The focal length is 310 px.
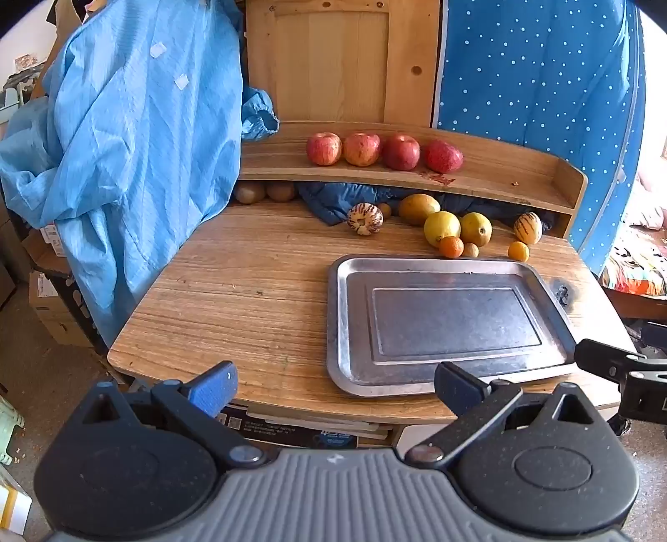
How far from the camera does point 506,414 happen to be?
0.250 ft

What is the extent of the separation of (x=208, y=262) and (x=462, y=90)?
534 mm

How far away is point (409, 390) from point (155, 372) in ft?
0.855

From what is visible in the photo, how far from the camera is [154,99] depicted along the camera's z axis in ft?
1.058

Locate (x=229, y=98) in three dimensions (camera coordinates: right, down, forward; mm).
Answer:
(-187, -335, 447)

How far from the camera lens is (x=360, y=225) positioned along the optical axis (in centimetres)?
45.8

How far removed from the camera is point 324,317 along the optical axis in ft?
1.154

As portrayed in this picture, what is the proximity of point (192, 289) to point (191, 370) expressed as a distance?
12.9 centimetres

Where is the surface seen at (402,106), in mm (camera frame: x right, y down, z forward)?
(126, -342, 502)

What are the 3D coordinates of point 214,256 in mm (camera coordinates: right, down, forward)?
(-181, -48, 436)

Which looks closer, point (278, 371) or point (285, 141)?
point (278, 371)

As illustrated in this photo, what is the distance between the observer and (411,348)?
12.58 inches

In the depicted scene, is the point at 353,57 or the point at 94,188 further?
the point at 353,57

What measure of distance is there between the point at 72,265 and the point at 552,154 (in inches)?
35.63

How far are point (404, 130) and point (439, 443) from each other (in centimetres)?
57.6

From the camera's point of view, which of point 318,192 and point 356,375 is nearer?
point 356,375

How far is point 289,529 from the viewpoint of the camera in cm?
4.0

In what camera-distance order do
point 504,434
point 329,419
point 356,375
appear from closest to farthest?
point 504,434 < point 329,419 < point 356,375

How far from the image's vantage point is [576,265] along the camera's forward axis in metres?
0.434

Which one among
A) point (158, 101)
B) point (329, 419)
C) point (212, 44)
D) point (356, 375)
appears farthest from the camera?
point (212, 44)

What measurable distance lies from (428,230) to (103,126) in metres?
0.469

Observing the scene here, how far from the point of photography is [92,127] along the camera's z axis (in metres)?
0.244

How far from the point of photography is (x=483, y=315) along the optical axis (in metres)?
0.353
